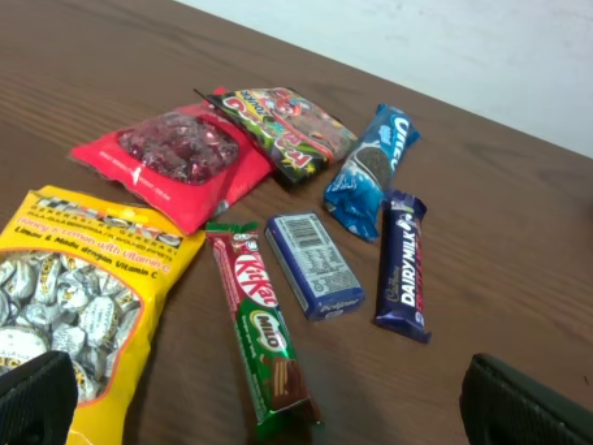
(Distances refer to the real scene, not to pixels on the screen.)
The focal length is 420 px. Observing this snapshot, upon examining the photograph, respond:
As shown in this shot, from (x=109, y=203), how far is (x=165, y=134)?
0.223 ft

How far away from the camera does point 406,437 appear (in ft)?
0.79

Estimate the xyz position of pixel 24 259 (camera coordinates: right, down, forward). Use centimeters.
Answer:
(-14.3, 2.0, 21.1)

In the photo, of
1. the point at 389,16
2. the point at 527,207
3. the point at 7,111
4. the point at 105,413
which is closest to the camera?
the point at 105,413

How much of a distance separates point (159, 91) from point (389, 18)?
0.33 meters

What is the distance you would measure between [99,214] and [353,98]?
356 mm

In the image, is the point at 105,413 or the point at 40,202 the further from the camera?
the point at 40,202

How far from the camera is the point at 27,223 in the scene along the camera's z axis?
22.7 centimetres

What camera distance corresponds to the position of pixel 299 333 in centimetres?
26.6

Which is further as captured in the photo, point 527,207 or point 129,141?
point 527,207

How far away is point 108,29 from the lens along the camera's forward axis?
1.502ft

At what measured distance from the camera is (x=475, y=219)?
41.9 centimetres

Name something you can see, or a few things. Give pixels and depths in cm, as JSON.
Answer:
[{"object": "red bag", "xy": [173, 152], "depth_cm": 29.8}, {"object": "KitKat-Milo bar", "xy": [260, 322], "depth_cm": 24.1}, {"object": "yellow bag", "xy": [43, 303], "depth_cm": 20.1}]

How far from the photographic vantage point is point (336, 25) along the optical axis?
1.899 ft

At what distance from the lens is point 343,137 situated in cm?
41.6

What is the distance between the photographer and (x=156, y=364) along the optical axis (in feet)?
0.73

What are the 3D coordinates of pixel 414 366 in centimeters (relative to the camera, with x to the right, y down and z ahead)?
(7.5, 9.3, 27.7)

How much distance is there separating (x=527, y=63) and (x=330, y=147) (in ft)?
1.17
